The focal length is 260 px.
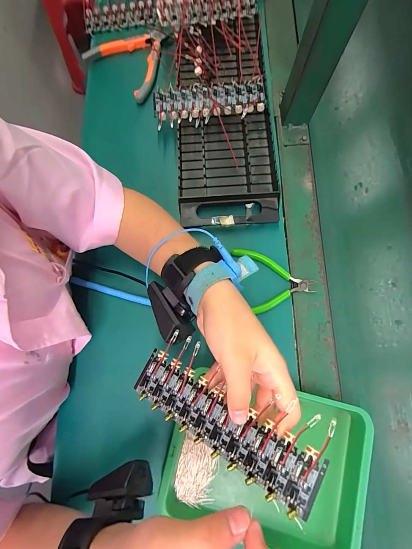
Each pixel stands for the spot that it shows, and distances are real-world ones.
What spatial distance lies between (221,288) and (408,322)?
0.743m

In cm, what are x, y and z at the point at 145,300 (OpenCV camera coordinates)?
(-8.0, 3.5, 35.1)

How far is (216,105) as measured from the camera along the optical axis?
0.377 metres

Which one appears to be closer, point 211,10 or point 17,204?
point 17,204

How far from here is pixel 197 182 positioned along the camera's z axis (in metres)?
0.394

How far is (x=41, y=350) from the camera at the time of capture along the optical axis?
0.251 meters

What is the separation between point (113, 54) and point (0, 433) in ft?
1.858

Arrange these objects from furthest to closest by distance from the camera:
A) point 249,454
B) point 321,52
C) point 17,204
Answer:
point 321,52
point 17,204
point 249,454

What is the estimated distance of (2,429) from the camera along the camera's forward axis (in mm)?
206

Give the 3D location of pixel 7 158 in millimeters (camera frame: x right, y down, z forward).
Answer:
(-157, -92, 208)

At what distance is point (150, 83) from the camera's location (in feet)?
1.391

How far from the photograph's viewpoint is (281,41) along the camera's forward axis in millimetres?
720

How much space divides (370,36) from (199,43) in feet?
0.857

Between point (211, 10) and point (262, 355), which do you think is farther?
point (211, 10)

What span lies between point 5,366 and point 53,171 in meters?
0.173

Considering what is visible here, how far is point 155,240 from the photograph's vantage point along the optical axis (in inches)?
10.76

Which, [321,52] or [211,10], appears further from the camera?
[211,10]

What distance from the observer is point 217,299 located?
0.213m

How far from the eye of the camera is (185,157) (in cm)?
40.8

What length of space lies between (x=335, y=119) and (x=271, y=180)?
0.188m

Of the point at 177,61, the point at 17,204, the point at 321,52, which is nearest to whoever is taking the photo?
the point at 17,204

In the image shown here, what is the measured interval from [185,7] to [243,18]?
97mm

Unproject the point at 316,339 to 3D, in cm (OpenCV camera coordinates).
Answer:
(14.3, 8.4, 34.2)
